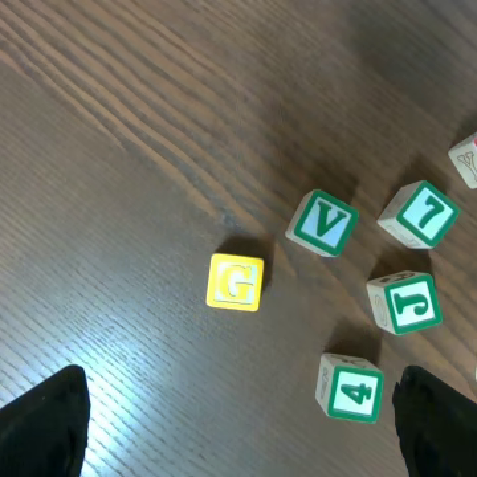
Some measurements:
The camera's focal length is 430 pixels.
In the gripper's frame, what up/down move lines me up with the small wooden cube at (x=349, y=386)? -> Down 11.2 cm.
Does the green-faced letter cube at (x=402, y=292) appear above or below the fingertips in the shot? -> Above.
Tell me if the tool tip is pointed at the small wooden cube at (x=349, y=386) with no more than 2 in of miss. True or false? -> False.
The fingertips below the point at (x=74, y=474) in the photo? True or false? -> False.
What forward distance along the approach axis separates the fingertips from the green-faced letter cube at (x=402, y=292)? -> 14.0 cm.
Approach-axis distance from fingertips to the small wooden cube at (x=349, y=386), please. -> 11.3 cm.
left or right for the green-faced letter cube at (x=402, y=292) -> Right.
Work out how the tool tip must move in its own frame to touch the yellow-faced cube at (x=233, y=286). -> Left 0.2 cm, down 5.9 cm, forward 13.7 cm.
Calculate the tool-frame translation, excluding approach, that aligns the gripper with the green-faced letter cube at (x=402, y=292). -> Right 9.5 cm, down 6.5 cm.
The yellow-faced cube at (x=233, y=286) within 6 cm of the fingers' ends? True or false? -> False.
